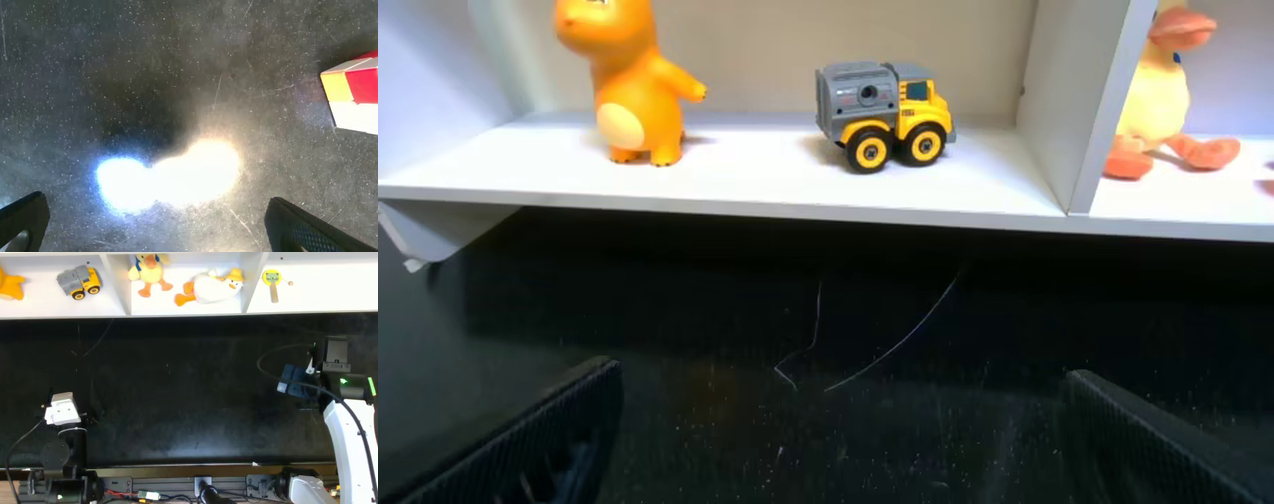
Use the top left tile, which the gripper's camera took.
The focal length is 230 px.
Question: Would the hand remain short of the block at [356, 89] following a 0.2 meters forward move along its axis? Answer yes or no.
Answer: no

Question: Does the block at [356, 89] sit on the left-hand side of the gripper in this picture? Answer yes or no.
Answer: no

